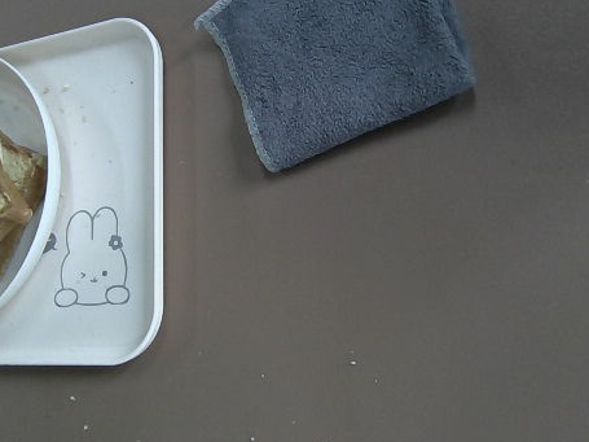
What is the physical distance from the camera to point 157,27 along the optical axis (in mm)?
395

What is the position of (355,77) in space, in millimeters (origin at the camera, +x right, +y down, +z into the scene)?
(33, -79, 327)

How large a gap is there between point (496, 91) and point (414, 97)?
0.135ft

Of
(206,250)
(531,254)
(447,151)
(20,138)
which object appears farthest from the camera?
(20,138)

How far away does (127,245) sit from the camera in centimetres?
38.1

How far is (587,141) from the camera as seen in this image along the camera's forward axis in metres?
0.288

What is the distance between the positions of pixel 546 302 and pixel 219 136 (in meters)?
0.206

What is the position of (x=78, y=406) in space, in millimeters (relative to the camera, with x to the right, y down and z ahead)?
(-138, 118, 382)

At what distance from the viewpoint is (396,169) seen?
12.69 inches

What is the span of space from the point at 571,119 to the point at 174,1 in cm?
25.5

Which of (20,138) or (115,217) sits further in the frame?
(20,138)

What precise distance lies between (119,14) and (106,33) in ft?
0.053

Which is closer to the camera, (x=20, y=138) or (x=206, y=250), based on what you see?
(x=206, y=250)

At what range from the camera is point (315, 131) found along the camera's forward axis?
1.091 feet

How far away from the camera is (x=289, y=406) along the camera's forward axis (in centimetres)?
32.9

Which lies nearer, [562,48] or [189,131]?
[562,48]

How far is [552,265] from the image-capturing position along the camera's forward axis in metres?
0.288

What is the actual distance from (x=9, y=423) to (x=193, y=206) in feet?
0.644

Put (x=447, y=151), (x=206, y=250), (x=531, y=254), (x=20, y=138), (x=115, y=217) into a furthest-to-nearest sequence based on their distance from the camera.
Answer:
(x=20, y=138), (x=115, y=217), (x=206, y=250), (x=447, y=151), (x=531, y=254)

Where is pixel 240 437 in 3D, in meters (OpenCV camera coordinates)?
(-0.031, 0.122, 0.338)

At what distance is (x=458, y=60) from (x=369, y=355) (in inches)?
6.24

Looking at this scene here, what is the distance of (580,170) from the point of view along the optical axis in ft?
0.945

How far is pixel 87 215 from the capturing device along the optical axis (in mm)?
396
